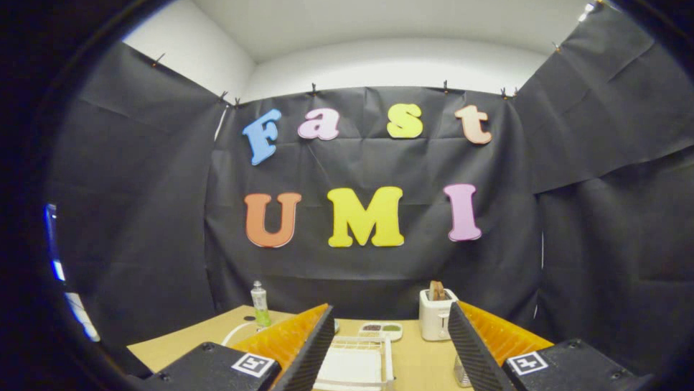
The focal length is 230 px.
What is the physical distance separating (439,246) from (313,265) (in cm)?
59.3

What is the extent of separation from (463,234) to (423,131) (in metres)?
0.634

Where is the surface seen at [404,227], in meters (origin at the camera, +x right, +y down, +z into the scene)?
(0.258, 0.165, 1.014)

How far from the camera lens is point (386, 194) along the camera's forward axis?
1067 millimetres

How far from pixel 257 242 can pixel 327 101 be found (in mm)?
955

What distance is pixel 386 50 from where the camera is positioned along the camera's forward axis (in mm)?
1451

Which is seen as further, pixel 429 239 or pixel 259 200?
pixel 259 200

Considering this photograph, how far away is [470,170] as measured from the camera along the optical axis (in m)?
1.030

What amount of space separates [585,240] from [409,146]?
3.174 ft

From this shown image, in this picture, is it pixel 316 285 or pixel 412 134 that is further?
pixel 412 134

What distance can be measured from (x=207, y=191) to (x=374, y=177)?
96.0cm

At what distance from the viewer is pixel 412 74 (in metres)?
1.311

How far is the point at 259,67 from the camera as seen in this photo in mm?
1678

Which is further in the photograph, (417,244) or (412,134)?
(412,134)

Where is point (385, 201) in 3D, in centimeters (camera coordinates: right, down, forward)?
(17.4, 3.2, 105.9)

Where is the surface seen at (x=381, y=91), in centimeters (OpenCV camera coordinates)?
(16.9, -70.3, 122.2)

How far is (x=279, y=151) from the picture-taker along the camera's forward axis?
3.945 ft

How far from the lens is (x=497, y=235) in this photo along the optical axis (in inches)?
36.61

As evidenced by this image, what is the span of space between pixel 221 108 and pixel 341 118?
0.845 meters

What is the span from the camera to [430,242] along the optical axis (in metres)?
0.973

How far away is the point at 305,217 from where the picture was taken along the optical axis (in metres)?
1.091
